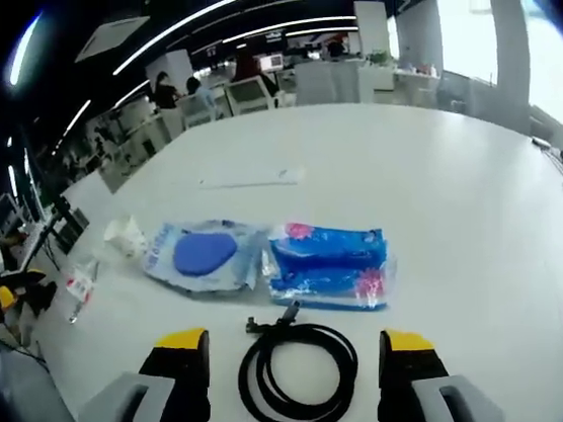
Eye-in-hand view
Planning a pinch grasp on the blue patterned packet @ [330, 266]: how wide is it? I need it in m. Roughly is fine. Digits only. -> 0.13
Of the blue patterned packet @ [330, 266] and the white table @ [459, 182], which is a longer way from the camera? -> white table
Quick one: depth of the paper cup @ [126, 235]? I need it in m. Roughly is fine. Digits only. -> 0.26
